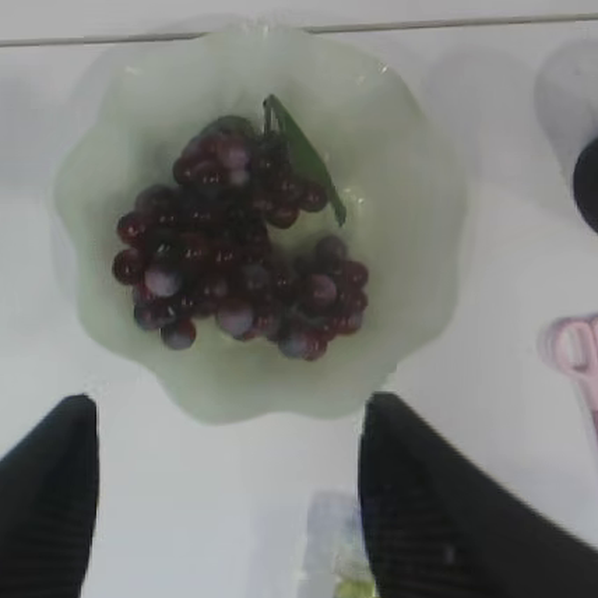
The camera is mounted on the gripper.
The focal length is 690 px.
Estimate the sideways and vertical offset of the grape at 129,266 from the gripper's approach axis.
1.8 in left / 1.9 in down.
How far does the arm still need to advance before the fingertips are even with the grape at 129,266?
8.2 in.
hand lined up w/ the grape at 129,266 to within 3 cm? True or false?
False.
